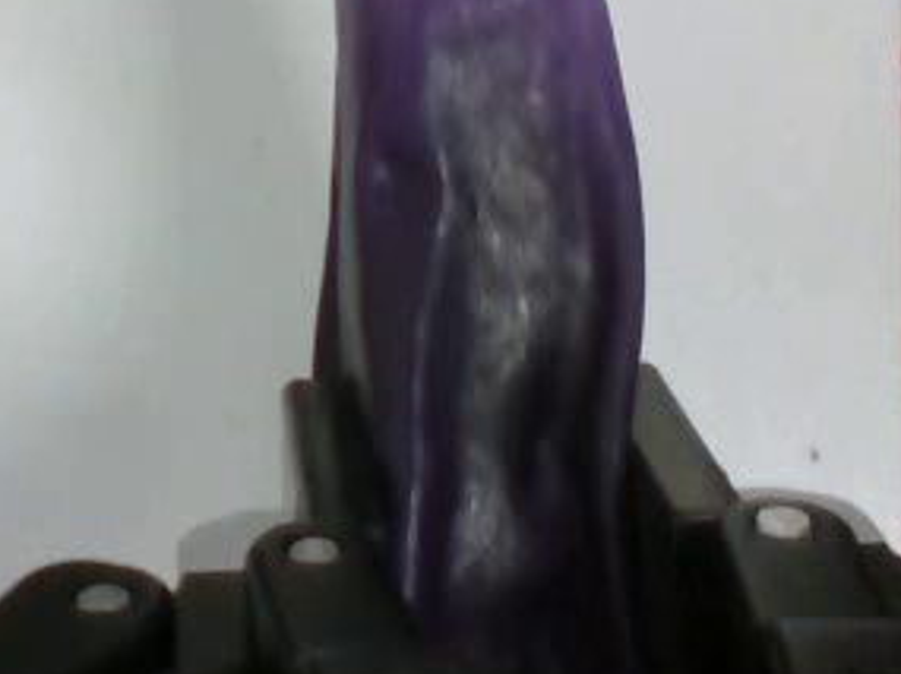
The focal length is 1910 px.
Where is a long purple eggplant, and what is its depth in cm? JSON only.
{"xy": [482, 254], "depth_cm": 16.9}
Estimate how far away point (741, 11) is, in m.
0.264
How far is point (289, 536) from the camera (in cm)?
15.6
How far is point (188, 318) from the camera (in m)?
0.258
